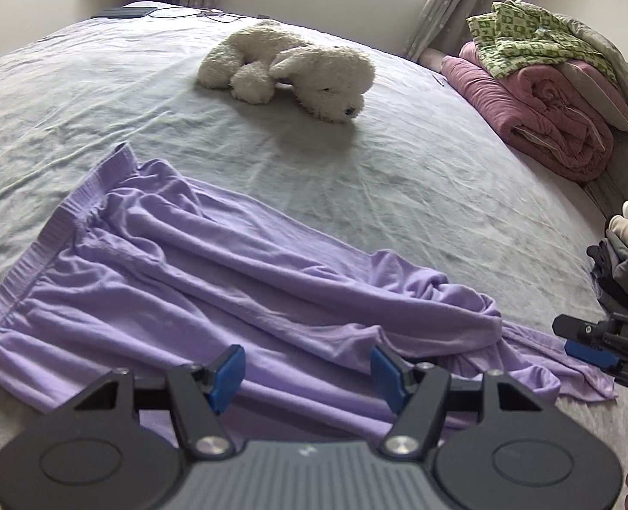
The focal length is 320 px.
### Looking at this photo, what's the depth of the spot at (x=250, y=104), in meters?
0.43 meters.

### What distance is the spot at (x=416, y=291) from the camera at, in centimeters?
25 centimeters.

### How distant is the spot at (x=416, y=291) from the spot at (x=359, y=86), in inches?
13 inches.

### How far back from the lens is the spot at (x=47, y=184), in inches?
9 inches.

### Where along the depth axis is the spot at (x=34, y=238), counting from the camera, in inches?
7 inches.

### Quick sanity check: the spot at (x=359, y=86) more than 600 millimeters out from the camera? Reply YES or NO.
NO.

